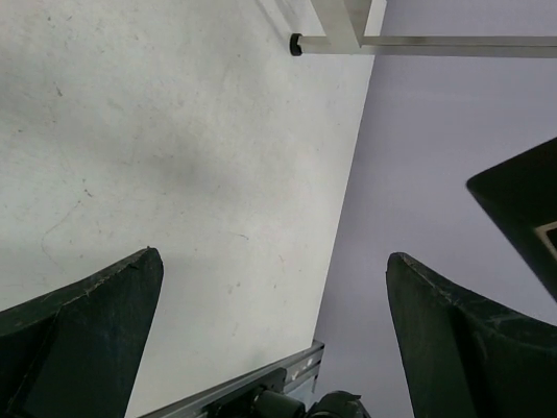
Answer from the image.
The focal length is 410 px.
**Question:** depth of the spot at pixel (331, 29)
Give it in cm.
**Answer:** 38.1 cm

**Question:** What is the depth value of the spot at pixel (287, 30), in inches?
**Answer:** 16.8 in

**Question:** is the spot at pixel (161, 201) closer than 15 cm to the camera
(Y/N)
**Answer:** N

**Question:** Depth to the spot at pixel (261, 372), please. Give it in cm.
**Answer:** 52.2 cm

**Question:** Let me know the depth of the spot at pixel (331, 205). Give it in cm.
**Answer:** 67.6 cm

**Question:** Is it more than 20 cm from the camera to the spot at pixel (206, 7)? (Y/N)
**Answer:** Y

